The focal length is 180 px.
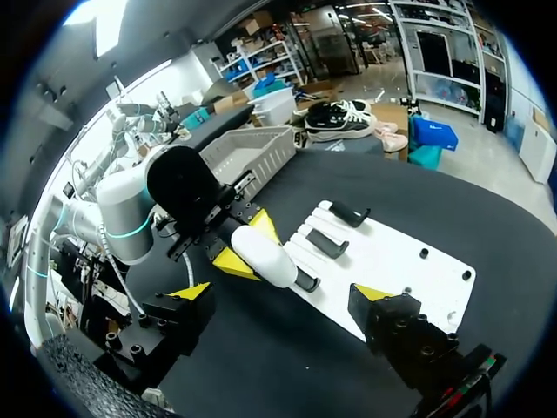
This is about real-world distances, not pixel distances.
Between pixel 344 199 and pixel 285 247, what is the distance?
0.14 meters

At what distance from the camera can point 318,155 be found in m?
0.45

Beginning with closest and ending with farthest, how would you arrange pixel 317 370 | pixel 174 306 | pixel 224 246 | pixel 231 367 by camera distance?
pixel 174 306, pixel 224 246, pixel 317 370, pixel 231 367

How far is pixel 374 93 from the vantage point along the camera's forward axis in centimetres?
233.8

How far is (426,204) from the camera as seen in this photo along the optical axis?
0.25 m

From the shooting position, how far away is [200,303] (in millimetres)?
79

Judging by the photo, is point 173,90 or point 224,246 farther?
point 173,90

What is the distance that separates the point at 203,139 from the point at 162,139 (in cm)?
204.2

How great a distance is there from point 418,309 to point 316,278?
0.17 metres

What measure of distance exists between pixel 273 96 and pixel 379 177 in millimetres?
1595

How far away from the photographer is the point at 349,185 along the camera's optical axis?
0.34 m

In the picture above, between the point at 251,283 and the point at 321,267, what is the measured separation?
119 mm

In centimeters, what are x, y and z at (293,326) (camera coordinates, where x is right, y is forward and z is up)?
(1.6, 22.2, -14.8)

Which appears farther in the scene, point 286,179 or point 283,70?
point 283,70

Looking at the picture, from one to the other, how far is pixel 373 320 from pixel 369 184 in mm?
306

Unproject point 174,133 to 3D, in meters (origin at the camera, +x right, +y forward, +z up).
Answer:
(-0.888, 1.206, 0.701)

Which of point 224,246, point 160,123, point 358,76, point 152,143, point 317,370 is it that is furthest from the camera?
point 358,76

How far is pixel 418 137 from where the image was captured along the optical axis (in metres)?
0.87

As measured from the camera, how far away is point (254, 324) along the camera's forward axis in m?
0.24

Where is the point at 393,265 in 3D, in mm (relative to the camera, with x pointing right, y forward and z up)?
(152, 212, -63)

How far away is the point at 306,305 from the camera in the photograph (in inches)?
9.27

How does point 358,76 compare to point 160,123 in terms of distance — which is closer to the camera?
point 160,123

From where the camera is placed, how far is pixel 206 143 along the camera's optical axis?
1.11 metres
